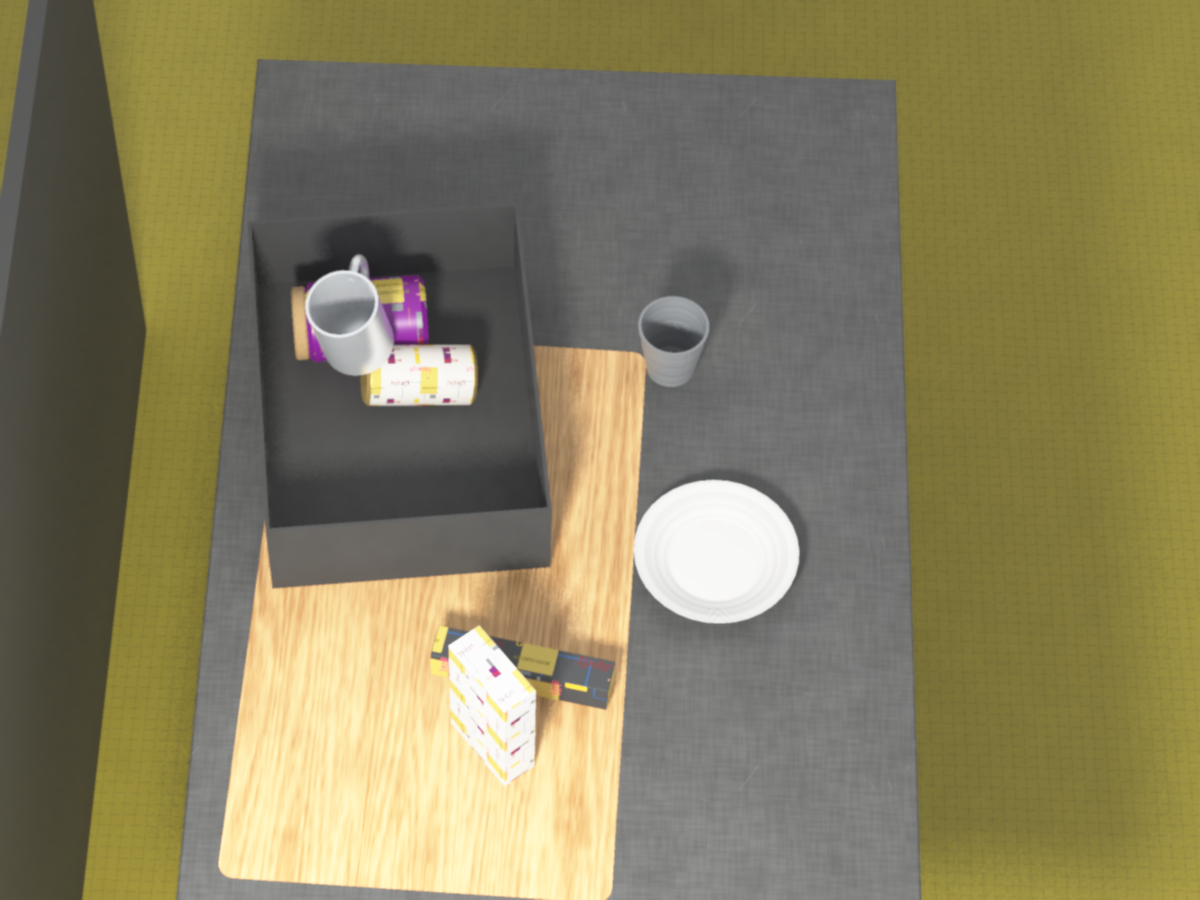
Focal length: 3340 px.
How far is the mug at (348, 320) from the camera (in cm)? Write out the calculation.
True size ~ 11.7 cm
Edges: (331, 273), (367, 372)
Size in pixels = sqrt((367 - 331)**2 + (372 - 273)**2) = 105 px
Distance = focal length * true size / size in pixels = 3340 * 11.7 / 105 = 372.2 cm
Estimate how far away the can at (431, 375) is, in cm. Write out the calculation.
True size ~ 12.7 cm
Edges: (361, 375), (477, 375)
Size in pixels = 477 - 361 = 116 px
Distance = focal length * true size / size in pixels = 3340 * 12.7 / 116 = 365.7 cm
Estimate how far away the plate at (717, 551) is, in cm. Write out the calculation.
True size ~ 17.7 cm
Edges: (634, 551), (798, 551)
Size in pixels = 798 - 634 = 164 px
Distance = focal length * true size / size in pixels = 3340 * 17.7 / 164 = 360.5 cm
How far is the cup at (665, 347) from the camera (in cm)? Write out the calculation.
True size ~ 9.8 cm
Edges: (655, 381), (682, 298)
Size in pixels = sqrt((682 - 655)**2 + (381 - 298)**2) = 87 px
Distance = focal length * true size / size in pixels = 3340 * 9.8 / 87 = 376.2 cm
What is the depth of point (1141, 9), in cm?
482.1
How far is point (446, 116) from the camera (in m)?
3.93
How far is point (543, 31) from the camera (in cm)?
477.2
